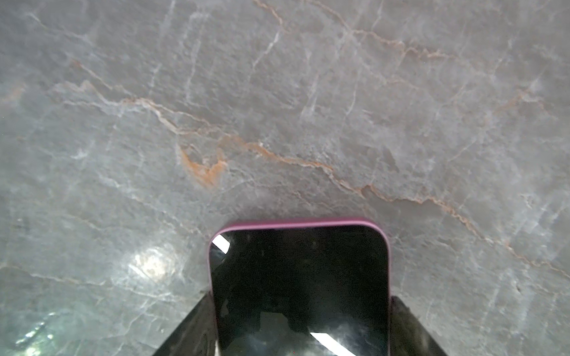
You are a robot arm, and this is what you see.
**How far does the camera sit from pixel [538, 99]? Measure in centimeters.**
9.4 cm

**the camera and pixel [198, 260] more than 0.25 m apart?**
No

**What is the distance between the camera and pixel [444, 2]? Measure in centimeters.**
8.9 cm

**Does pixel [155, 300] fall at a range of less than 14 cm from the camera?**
Yes

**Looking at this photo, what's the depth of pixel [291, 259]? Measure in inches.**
3.4 in

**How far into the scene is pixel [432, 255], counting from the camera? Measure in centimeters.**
10.2 cm

